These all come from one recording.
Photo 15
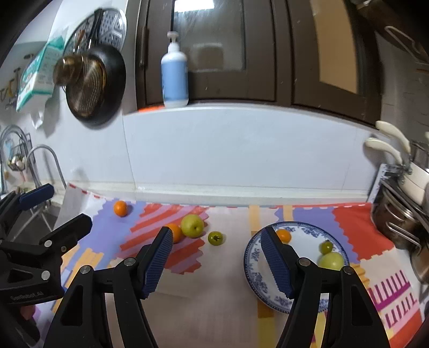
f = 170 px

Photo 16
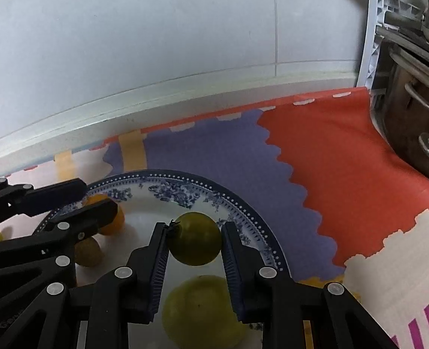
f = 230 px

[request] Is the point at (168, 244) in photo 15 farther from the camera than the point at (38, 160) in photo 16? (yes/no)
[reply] No
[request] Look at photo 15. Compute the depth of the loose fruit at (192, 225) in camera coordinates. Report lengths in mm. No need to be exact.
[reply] 311mm
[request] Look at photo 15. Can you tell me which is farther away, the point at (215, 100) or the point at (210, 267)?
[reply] The point at (215, 100)
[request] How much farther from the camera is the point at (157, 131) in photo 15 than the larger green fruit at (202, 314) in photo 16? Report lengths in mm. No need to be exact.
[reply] 249mm
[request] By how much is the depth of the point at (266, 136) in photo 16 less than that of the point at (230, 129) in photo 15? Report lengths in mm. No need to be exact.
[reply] 96mm
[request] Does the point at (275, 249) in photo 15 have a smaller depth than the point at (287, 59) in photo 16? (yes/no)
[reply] Yes
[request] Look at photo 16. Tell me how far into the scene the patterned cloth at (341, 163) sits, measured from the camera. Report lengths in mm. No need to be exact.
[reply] 207mm
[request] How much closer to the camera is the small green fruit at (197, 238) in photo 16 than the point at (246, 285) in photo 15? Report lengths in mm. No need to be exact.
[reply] 126mm
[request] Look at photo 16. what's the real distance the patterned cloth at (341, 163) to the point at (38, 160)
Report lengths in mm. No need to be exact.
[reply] 344mm
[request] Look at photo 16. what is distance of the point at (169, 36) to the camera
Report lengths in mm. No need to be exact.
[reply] 191mm
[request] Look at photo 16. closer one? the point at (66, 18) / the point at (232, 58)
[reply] The point at (66, 18)
